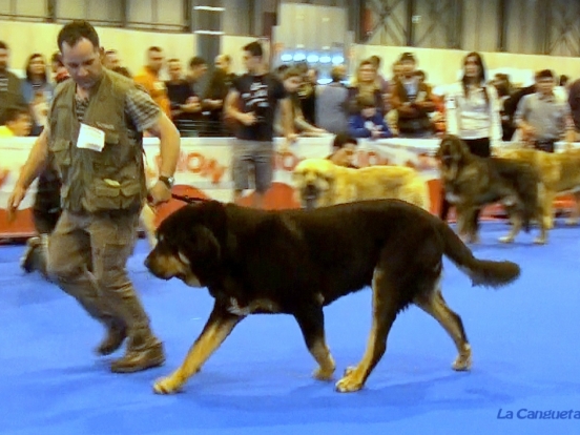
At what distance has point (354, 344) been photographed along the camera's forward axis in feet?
16.3

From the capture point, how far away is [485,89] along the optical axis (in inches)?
353

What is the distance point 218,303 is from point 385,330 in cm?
83

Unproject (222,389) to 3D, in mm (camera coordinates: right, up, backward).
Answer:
(-334, -847, -4095)

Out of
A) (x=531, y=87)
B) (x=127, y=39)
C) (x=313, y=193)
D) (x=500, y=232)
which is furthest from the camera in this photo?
(x=127, y=39)

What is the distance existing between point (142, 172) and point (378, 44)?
64.0ft

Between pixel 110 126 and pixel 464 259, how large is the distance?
6.22ft

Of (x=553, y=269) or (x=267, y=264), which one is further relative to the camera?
(x=553, y=269)

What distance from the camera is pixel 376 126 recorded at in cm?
1005

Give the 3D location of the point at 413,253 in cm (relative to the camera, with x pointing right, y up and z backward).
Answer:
(60, -18, -405)

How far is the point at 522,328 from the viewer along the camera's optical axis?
536 centimetres

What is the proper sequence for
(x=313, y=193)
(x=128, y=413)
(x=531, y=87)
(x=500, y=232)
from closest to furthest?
(x=128, y=413) < (x=313, y=193) < (x=500, y=232) < (x=531, y=87)

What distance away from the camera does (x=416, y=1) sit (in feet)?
76.7

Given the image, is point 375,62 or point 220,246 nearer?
point 220,246

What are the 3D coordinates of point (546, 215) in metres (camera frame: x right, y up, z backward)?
(2.94, 0.02, -9.53)

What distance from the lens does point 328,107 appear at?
10.3 metres

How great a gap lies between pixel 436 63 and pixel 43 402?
1988 cm

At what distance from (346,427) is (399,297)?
74 cm

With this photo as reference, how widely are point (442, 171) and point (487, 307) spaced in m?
2.92

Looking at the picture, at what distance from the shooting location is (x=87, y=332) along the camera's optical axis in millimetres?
5120

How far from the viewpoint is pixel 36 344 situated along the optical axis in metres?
4.86

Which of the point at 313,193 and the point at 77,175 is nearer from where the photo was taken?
the point at 77,175

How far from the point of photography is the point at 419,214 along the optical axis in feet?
13.6
